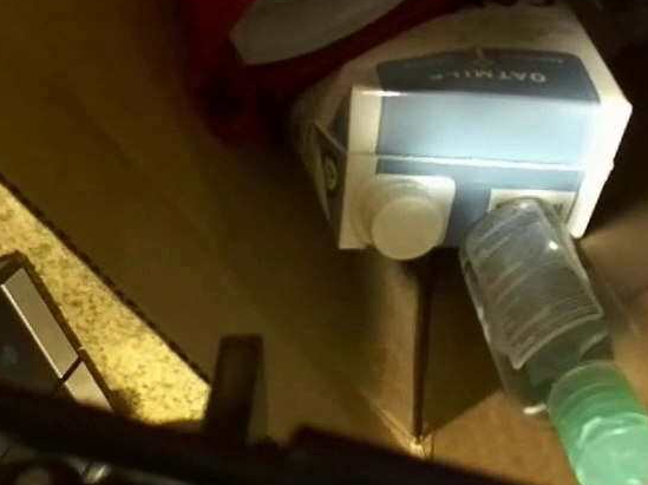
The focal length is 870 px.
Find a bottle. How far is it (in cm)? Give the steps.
Position in the image: (534, 295)
Endpoints: (502, 380), (607, 331)
Apparent span = sqrt((607 - 502)^2 + (380 - 331)^2) = 116 px
Actual span: about 3.2 cm
Distance from the camera = focal length * actual span / apparent span = 870 * 3.2 / 116 = 24.0 cm
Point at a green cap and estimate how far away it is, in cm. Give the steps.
Position in the image: (607, 427)
Endpoints: (567, 454), (643, 408)
Apparent span = sqrt((643 - 567)^2 + (454 - 408)^2) = 89 px
Actual span: about 2.1 cm
Distance from the camera = focal length * actual span / apparent span = 870 * 2.1 / 89 = 20.5 cm
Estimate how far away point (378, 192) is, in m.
0.284
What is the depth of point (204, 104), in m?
0.323
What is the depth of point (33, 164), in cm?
19.6
